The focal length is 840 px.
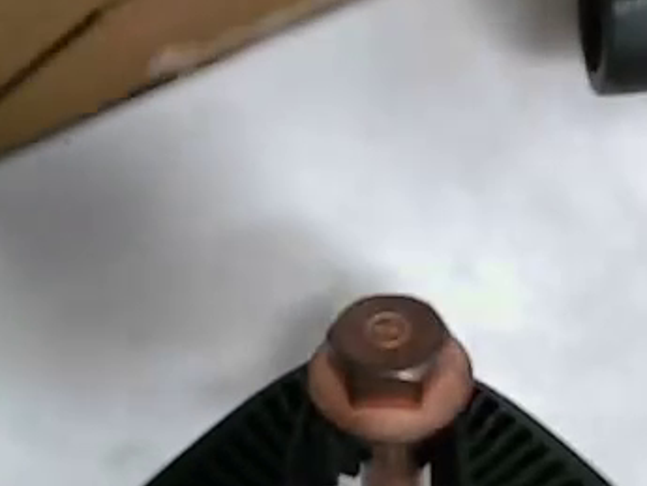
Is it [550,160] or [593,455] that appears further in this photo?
[593,455]

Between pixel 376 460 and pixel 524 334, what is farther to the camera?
pixel 524 334

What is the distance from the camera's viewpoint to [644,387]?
0.142 meters

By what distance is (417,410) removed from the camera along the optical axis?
11.0 cm

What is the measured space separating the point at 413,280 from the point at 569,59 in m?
0.042

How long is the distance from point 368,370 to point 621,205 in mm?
49

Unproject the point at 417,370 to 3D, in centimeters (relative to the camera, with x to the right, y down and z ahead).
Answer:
(1.2, 1.6, 10.7)

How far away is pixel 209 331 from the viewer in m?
0.144

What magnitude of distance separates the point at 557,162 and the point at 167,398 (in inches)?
3.07

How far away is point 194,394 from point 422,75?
0.069 meters

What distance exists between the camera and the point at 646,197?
0.411ft

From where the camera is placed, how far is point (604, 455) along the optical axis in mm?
150

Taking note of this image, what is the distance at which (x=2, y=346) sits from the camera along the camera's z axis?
5.84 inches

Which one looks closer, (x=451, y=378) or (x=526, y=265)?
(x=451, y=378)

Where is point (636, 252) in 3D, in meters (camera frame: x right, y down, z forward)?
(0.050, 0.001, 0.130)

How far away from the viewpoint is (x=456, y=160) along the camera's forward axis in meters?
0.125

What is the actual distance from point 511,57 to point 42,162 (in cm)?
7.0

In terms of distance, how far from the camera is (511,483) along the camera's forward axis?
101mm

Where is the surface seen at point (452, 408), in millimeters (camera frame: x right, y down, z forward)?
(17, 22, 113)

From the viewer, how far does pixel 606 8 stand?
0.314 ft
